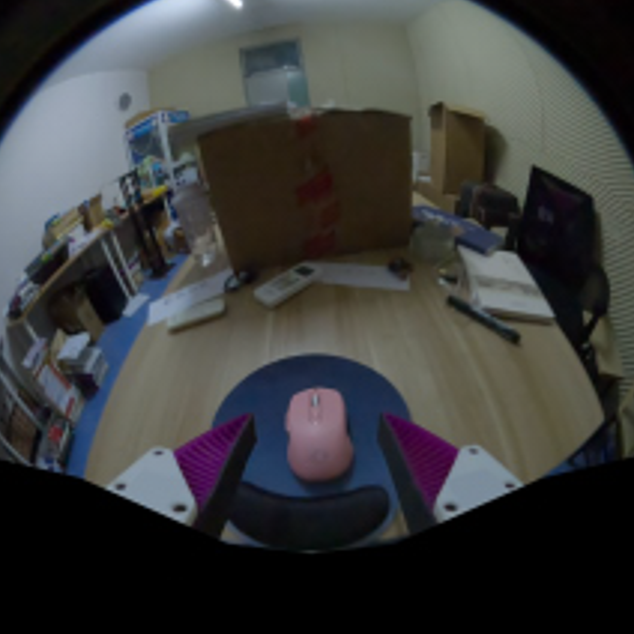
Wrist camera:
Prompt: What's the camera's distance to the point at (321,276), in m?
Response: 0.504 m

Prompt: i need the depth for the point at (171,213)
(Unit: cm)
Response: 264.9 cm

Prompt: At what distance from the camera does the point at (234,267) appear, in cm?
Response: 54.6 cm

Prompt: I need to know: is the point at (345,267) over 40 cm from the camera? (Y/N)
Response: Y

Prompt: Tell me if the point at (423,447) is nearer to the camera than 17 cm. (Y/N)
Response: Y

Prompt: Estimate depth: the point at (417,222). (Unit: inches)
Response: 23.9 in

